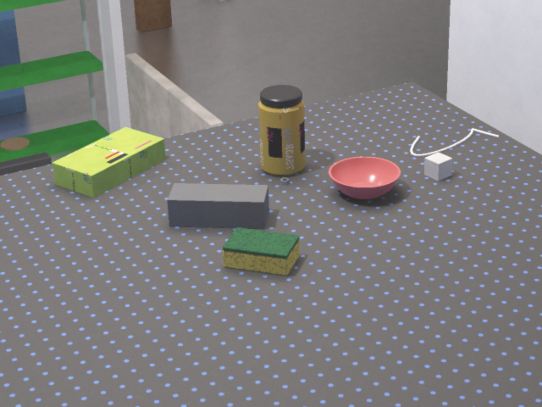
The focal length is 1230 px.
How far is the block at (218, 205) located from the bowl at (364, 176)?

My estimate is 27 centimeters.

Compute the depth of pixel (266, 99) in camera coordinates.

Estimated at 195 centimeters.

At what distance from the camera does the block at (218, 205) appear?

Around 183 centimeters.

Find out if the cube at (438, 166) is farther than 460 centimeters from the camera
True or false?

false

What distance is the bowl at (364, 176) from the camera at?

Close to 197 centimeters.

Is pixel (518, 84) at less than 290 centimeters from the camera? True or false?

true

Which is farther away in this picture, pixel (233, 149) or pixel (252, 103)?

My answer is pixel (252, 103).

